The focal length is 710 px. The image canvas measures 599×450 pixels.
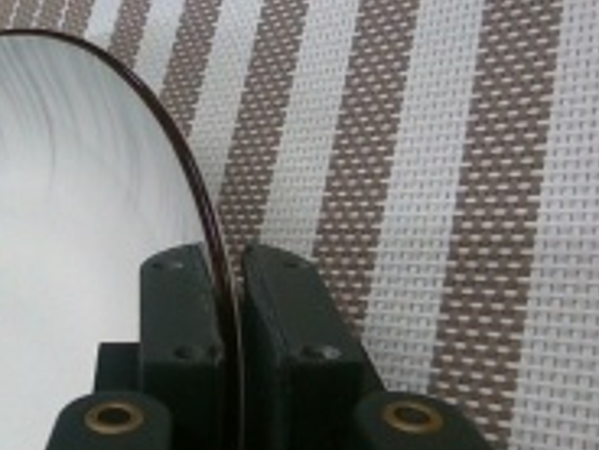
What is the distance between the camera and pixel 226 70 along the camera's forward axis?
14.4cm

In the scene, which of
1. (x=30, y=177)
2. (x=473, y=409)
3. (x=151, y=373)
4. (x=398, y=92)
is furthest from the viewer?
(x=30, y=177)

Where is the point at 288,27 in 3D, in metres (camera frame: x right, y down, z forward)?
(-0.003, -0.038, 0.139)

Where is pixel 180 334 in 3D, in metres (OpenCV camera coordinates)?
(-0.013, 0.012, 0.078)

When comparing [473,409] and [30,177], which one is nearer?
[473,409]

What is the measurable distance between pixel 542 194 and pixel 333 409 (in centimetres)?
4.7

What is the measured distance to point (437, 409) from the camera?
7.3cm

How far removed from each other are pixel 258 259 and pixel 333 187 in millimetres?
29

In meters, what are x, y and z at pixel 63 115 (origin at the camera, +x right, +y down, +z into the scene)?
(-0.047, -0.022, 0.136)

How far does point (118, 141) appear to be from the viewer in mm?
126

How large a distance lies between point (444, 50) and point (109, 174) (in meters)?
0.062

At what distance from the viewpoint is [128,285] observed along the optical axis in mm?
127

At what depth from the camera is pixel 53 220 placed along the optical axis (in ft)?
0.469

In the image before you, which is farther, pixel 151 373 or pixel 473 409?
pixel 473 409

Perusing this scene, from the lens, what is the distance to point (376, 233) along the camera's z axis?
0.373 ft

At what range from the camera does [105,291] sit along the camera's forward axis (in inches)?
5.17

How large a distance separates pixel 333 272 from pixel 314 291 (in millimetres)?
28

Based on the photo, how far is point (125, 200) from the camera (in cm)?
13.0

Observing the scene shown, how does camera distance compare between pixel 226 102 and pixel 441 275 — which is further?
pixel 226 102

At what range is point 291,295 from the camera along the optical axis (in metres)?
0.086

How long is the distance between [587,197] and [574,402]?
0.027 metres

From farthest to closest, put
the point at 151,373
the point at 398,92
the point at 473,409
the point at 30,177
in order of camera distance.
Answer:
1. the point at 30,177
2. the point at 398,92
3. the point at 473,409
4. the point at 151,373

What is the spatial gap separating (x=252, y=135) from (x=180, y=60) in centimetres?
3.1
